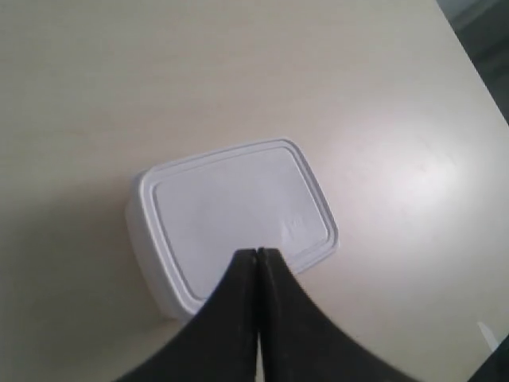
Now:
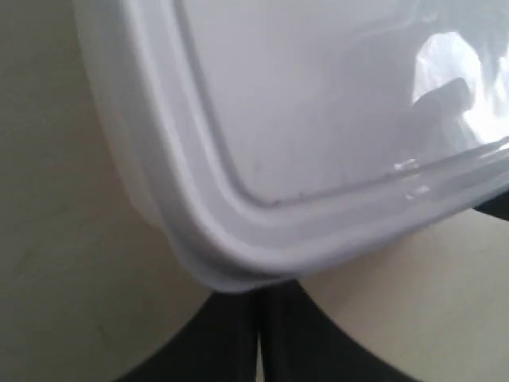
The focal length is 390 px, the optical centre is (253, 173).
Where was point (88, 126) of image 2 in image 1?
[131, 260]
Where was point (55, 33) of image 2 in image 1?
[116, 230]
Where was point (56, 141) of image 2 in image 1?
[121, 268]
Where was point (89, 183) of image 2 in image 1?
[133, 281]
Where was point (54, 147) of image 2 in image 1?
[120, 270]
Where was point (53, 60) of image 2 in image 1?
[117, 239]
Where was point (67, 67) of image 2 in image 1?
[122, 241]
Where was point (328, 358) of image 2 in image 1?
on the gripper
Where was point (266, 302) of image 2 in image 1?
on the gripper
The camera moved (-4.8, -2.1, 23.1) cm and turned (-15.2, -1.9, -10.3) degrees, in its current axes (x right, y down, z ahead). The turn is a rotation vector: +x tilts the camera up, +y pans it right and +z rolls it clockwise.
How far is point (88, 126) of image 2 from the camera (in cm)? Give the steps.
Match in image 1: (131, 260)
Lens distortion: small
With the camera's turn undone = (131, 260) rotated by (15.2, 1.9, 10.3) degrees = (143, 134)
Shift in x = 143 - 88 = 55 px
Pixels from centre = 143 - 253 = -110 px
Depth = (focal length × move right - pixels from centre × move ahead) / shift = (390 × (-4.8) - (-110) × 23.1) / 55 = (-1872 - (-2541)) / 55 = 669 / 55 = 12.2 cm
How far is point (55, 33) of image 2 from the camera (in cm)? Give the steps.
Match in image 1: (116, 230)
Lens distortion: small
With the camera's turn undone = (116, 230) rotated by (15.2, 1.9, 10.3) degrees = (131, 102)
Shift in x = 131 - 55 = 76 px
Pixels from centre = 131 - 253 = -122 px
Depth = (focal length × move right - pixels from centre × move ahead) / shift = (390 × (-4.8) - (-122) × 23.1) / 76 = (-1872 - (-2818.2)) / 76 = 946.2 / 76 = 12.5 cm
